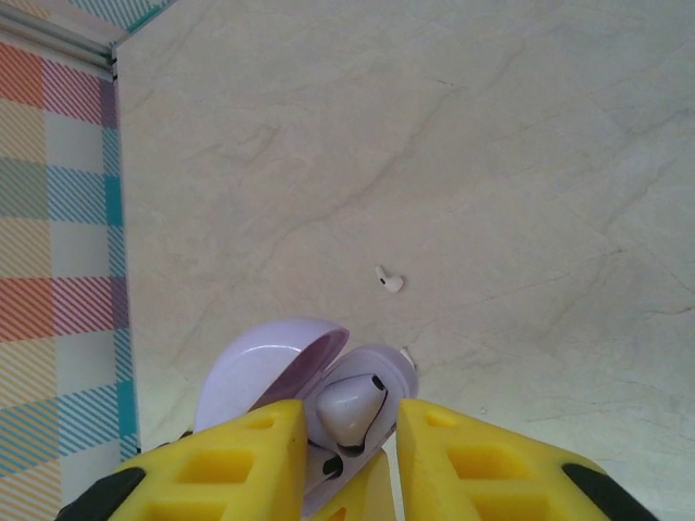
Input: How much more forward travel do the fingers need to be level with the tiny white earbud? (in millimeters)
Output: 275
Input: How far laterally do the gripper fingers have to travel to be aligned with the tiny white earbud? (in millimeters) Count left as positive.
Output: -40
